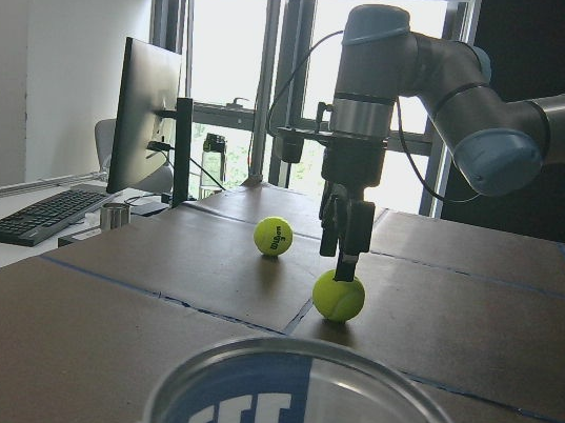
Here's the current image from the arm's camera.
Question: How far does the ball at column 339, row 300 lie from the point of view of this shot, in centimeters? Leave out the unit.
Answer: 60.7

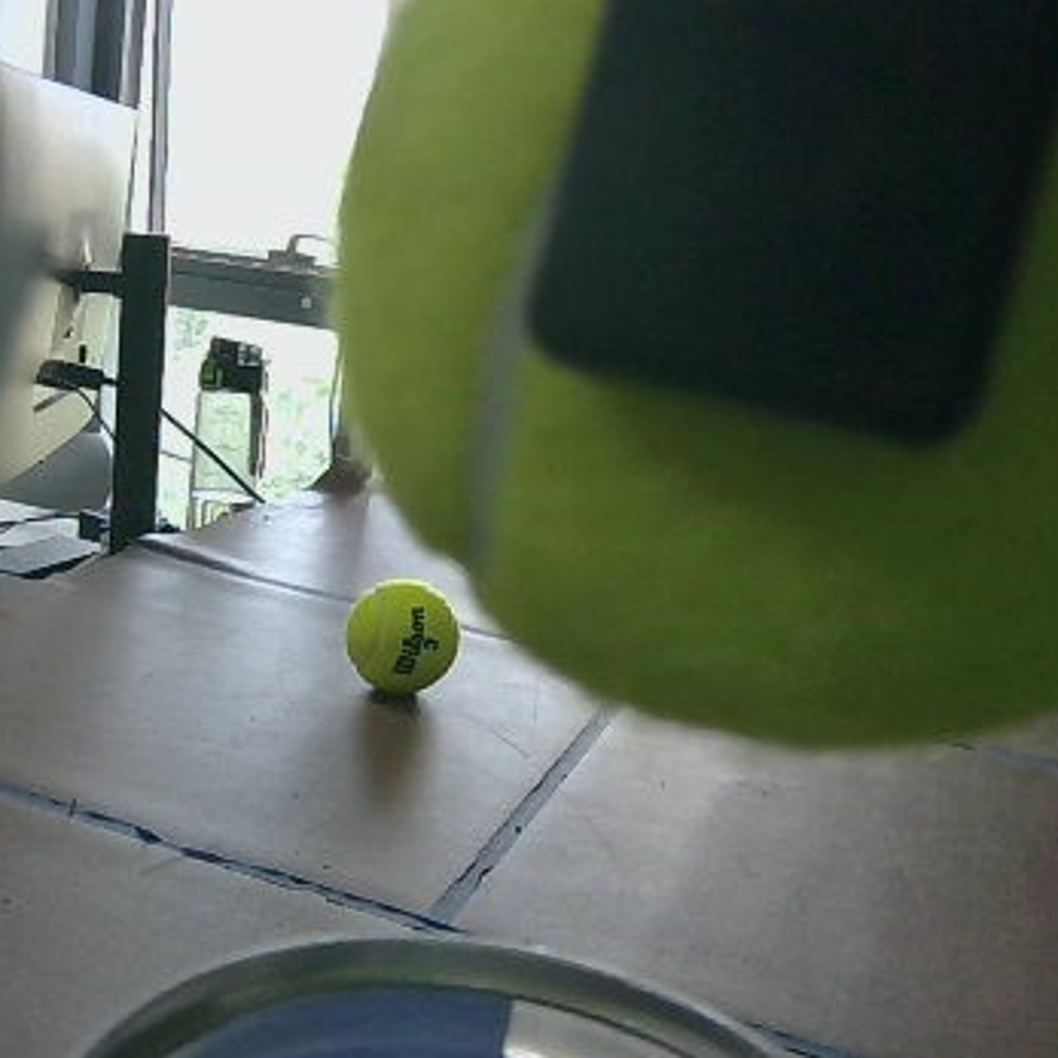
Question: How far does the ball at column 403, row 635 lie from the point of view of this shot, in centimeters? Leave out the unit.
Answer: 82.0

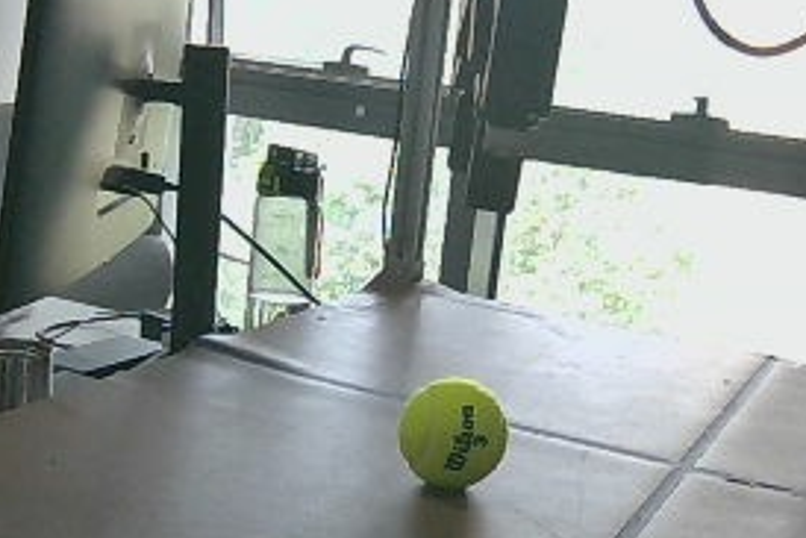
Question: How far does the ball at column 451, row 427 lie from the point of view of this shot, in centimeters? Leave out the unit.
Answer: 82.0

